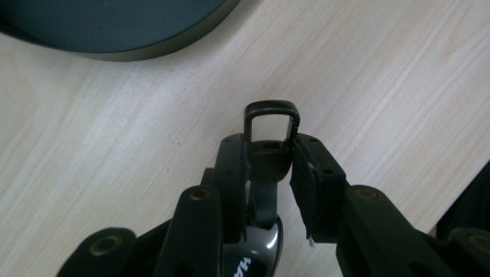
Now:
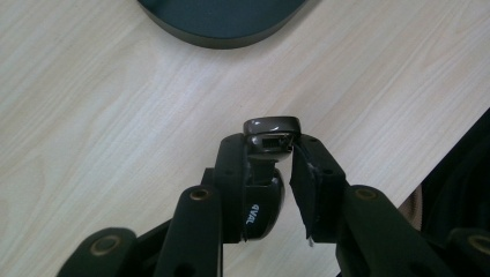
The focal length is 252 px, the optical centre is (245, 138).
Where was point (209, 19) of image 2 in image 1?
[109, 12]
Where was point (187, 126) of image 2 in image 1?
[103, 181]
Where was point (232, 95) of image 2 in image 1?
[164, 128]
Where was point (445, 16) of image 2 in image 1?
out of view
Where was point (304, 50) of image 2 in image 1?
[267, 47]
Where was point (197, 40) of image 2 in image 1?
[84, 54]
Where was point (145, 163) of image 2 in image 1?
[48, 240]
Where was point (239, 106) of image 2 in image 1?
[178, 144]
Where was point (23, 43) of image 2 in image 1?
out of view
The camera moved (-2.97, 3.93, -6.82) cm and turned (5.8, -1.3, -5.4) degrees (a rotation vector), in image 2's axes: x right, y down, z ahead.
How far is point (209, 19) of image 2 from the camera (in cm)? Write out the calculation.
Match in image 1: (109, 12)
Lens distortion: small
With the camera's turn undone = (109, 12) rotated by (-5.8, 1.3, 5.4) degrees = (133, 33)
Parallax in x = 133 - 209 = -76 px
Pixels from centre = 133 - 245 = -112 px
Depth = (focal length · move right - pixels from centre · move ahead) / parallax = (252 · (-2.97) - (-112) · (-6.82)) / (-76) = (-748.44 - 763.84) / (-76) = -1512.28 / (-76) = 19.9 cm
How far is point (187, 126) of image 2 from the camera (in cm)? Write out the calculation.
Match in image 1: (103, 181)
Lens distortion: small
With the camera's turn undone = (103, 181) rotated by (-5.8, 1.3, 5.4) degrees = (103, 193)
Parallax in x = 103 - 187 = -84 px
Pixels from centre = 103 - 245 = -142 px
Depth = (focal length · move right - pixels from centre · move ahead) / parallax = (252 · (-2.97) - (-142) · (-6.82)) / (-84) = (-748.44 - 968.44) / (-84) = -1716.88 / (-84) = 20.4 cm
